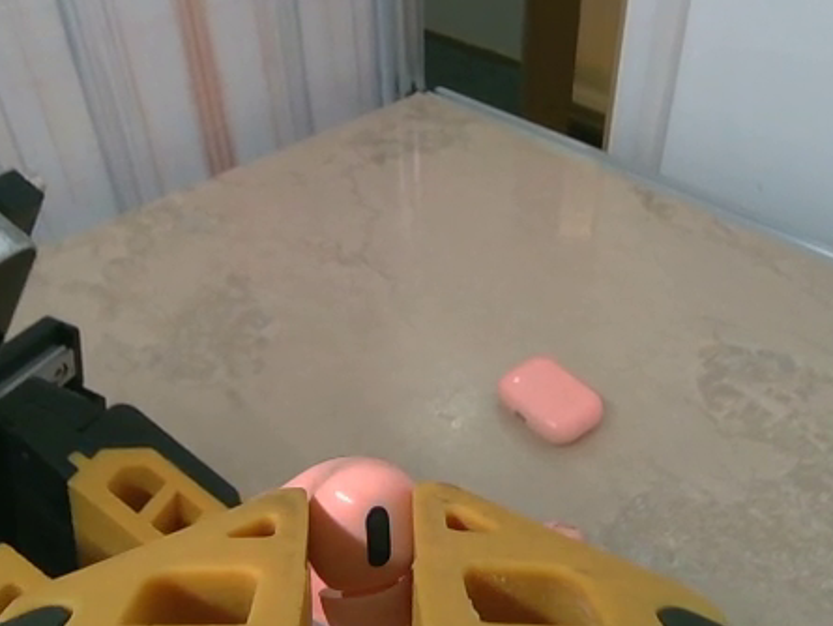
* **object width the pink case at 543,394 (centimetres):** 5.6
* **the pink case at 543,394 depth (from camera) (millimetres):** 438
